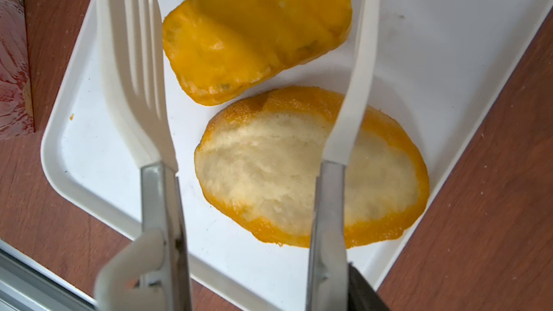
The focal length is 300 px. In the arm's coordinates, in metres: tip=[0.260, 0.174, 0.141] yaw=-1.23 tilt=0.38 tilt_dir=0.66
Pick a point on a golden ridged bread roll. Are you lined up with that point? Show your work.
Golden ridged bread roll: pixel (260, 147)
Going straight down, the gripper lands at: (271, 202)
Gap right in the image ≈ -0.007 m
Gap up in the image ≈ 0.026 m
Image right, in the arm's axes = (cos(yaw), sin(yaw)) = (cos(-1.23), sin(-1.23)) = (0.334, -0.942)
Image up, in the arm's axes = (-sin(yaw), cos(yaw)) = (0.942, 0.334)
Move = gap right · image right + gap up · image up = -0.007 · (0.334, -0.942) + 0.026 · (0.942, 0.334) = (0.022, 0.015) m
Goal = tip + move = (0.260, 0.174) + (0.022, 0.015) = (0.282, 0.189) m
Length of the move = √(0.022² + 0.015²) = 0.027 m
Lined up (within 0.02 m)? 0.027 ≥ 0.02, so no
